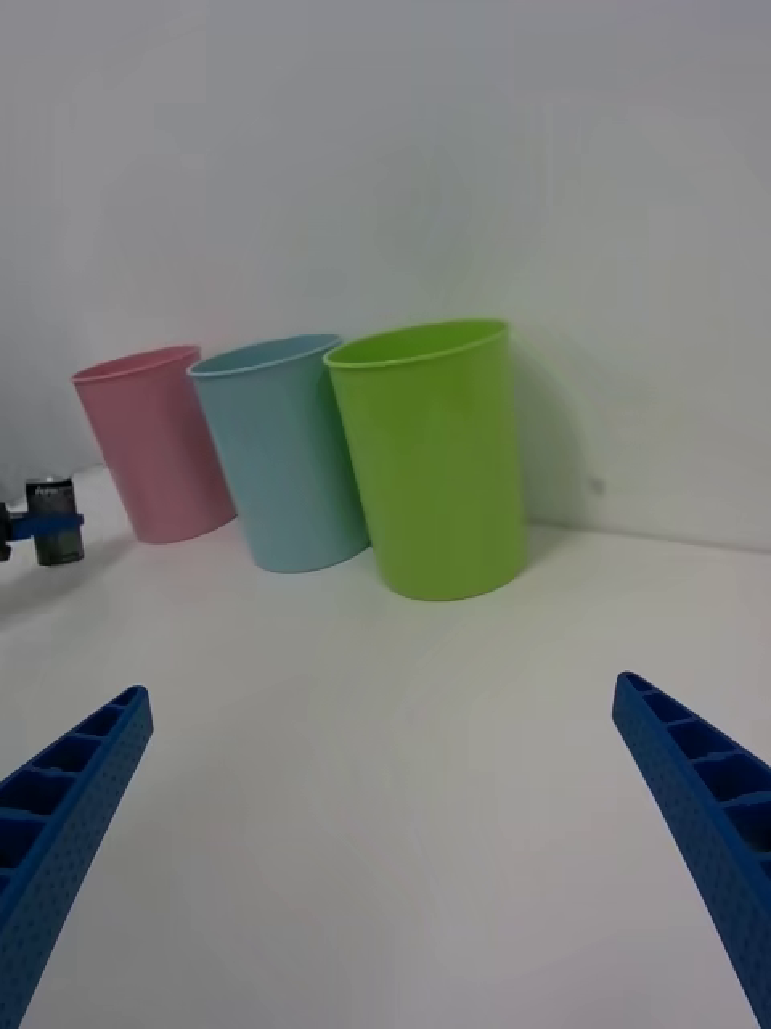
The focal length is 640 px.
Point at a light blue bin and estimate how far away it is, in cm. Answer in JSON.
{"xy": [277, 430], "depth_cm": 57.7}
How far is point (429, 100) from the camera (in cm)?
50.7
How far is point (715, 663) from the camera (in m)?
0.41
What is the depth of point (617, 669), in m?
0.43
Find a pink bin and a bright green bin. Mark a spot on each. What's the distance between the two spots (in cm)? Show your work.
Pink bin: at (153, 434), depth ≈ 72.7 cm
Bright green bin: at (432, 438), depth ≈ 48.0 cm
Offset across the image ≈ 30.3 cm
Depth offset = 72.7 - 48.0 = 24.7 cm
Total distance = sqrt(offset across the image^2 + depth offset^2) = sqrt(30.3^2 + 24.7^2) = 39.1 cm
